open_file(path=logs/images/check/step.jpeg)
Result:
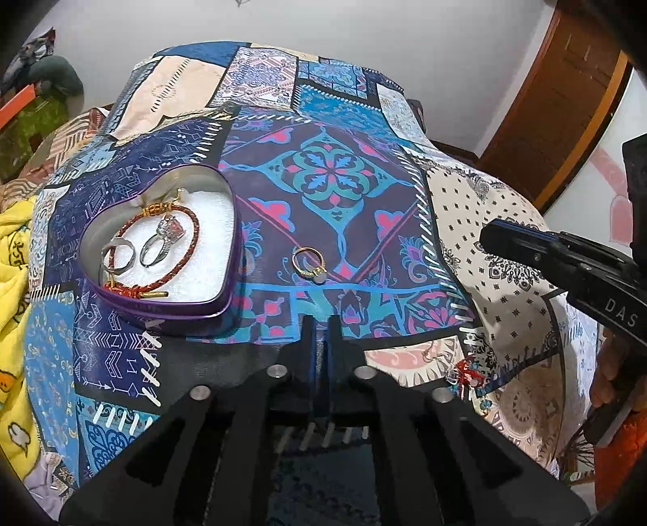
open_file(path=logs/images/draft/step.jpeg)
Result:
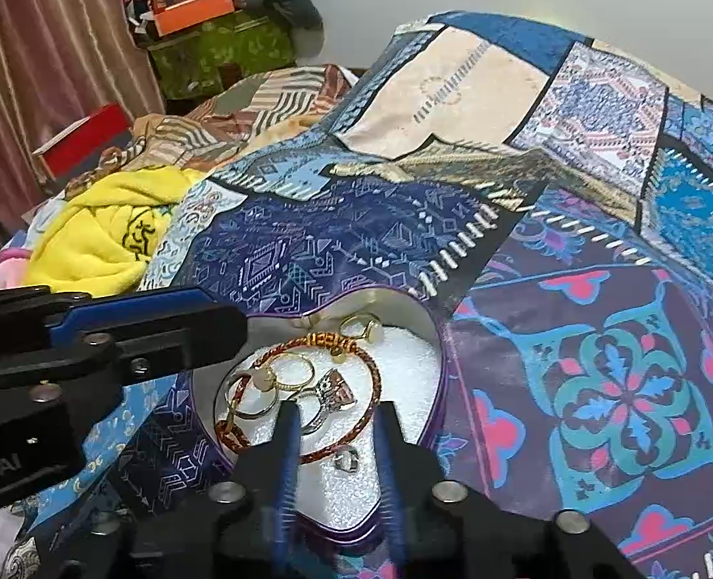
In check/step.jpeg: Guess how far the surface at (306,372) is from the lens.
7.9 centimeters

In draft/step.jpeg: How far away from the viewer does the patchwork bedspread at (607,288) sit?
18.0 centimeters

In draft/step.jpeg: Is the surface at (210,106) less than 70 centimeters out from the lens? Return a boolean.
false

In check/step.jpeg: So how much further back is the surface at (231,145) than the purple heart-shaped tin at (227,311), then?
8.9 centimeters

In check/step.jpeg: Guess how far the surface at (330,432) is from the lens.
9.4 centimeters

